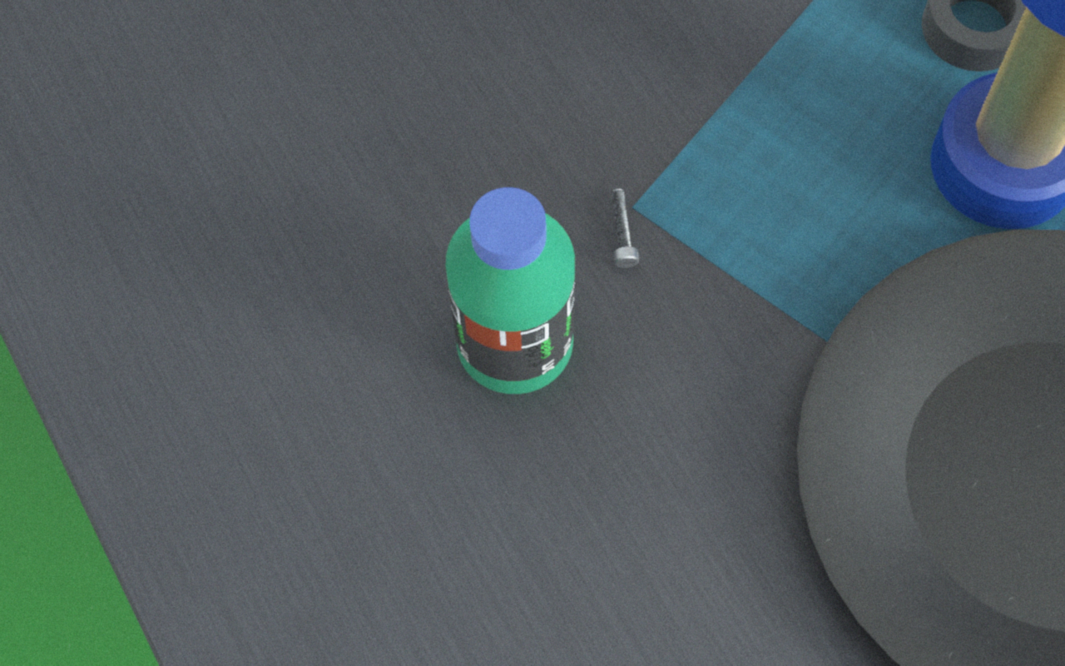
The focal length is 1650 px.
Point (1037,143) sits 726 millimeters from the camera.
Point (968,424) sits 729 millimeters from the camera.
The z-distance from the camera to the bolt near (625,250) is 759 millimeters.
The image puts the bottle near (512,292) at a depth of 663 millimeters.
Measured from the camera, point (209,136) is 801 millimeters away.
